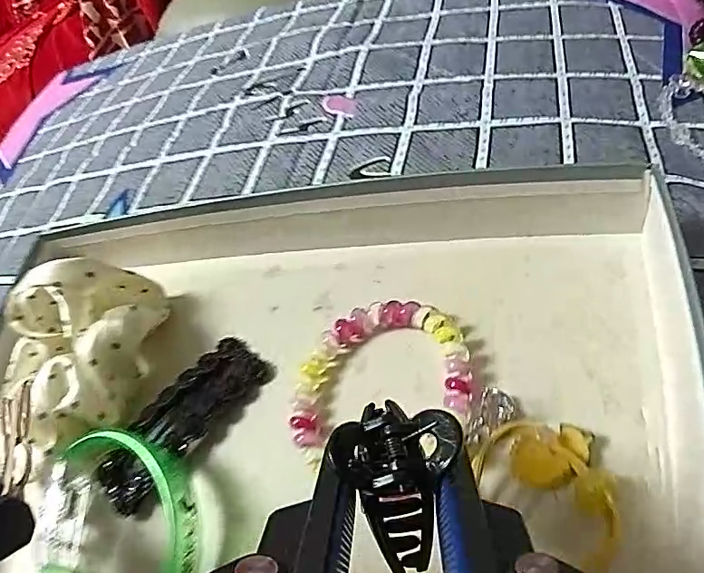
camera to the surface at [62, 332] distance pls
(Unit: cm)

21.6

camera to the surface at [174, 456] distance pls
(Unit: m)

0.188

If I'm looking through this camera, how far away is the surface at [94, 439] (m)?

0.183

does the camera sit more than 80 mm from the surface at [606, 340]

yes

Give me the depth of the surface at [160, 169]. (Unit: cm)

32.2

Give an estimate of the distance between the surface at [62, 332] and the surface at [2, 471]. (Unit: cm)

6.8

